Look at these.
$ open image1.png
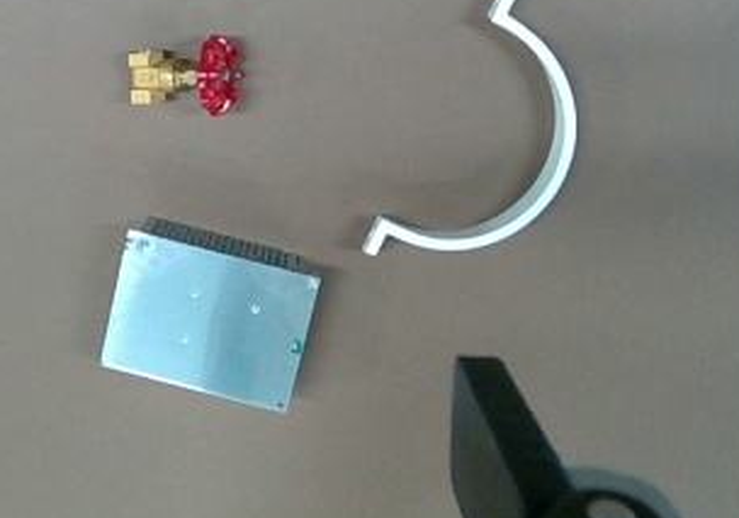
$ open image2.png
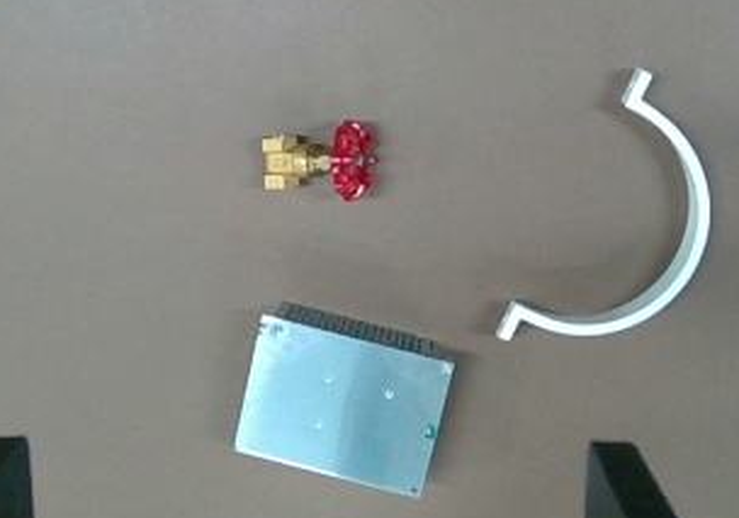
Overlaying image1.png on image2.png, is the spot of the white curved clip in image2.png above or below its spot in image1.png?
below
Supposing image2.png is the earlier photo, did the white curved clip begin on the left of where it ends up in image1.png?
no
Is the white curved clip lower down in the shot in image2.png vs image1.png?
yes
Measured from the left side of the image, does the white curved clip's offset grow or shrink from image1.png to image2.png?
grow
